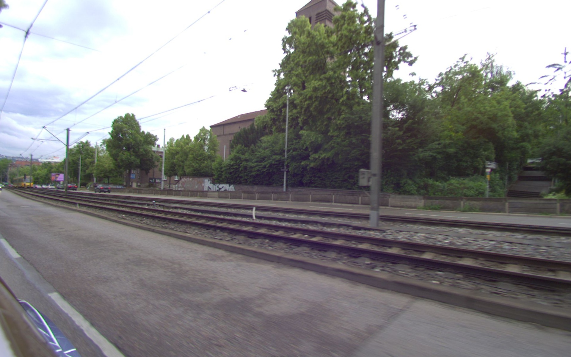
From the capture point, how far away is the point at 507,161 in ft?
91.6

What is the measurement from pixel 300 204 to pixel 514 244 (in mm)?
18542

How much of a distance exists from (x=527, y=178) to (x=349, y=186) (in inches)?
1052

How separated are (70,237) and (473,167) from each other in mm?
27703

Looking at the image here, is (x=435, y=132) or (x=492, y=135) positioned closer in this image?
(x=435, y=132)

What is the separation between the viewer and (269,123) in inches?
1473

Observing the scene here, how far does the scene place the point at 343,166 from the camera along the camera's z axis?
2846cm

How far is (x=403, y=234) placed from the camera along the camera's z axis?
798 centimetres

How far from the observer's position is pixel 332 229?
30.3 ft

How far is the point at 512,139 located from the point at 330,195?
718 inches

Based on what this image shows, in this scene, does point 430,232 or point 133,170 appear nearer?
point 430,232

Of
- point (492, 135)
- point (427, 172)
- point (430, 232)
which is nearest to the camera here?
point (430, 232)

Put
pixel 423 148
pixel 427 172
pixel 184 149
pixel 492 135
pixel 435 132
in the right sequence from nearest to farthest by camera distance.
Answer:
1. pixel 435 132
2. pixel 423 148
3. pixel 427 172
4. pixel 492 135
5. pixel 184 149

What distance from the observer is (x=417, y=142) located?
1958cm

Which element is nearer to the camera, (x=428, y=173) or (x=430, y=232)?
(x=430, y=232)

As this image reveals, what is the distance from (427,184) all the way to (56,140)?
123 feet

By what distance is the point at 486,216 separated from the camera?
643 inches

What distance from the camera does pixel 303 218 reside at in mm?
12232

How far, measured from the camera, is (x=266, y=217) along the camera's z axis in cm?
1186

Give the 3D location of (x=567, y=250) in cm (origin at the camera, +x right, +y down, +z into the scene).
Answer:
(576, 142, 596)

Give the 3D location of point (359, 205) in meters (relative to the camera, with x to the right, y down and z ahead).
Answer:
(5.64, 1.98, 21.38)

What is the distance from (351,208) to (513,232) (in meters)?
12.6

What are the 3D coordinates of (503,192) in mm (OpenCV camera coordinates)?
(19312, 1297, 25824)
